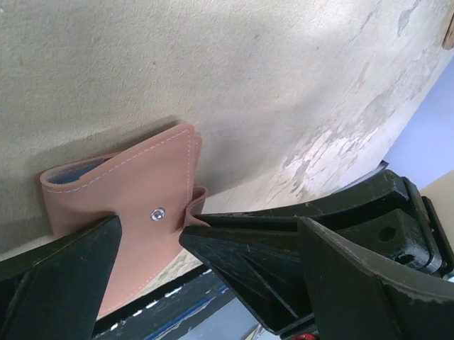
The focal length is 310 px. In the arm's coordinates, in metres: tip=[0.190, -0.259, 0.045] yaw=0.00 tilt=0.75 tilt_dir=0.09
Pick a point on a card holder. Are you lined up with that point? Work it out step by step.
Card holder: at (130, 183)
Spot straight below the gripper: (170, 189)
Offset right in the image ≈ -0.020 m
Offset up in the image ≈ 0.020 m
Image right, in the arm's axes = (cos(yaw), sin(yaw)) = (cos(0.00), sin(0.00)) = (1.000, 0.000)
Image up, in the arm's axes = (-sin(yaw), cos(yaw)) = (0.000, 1.000)
Move = offset right × image right + offset up × image up = -0.020 × (1.000, 0.000) + 0.020 × (0.000, 1.000) = (-0.020, 0.020) m
Goal = tip + move = (0.190, -0.259) + (-0.020, 0.020) = (0.170, -0.239) m
Distance to move = √((-0.020)² + 0.020²) = 0.028 m
Lined up (within 0.02 m)? 0.028 ≥ 0.02, so no
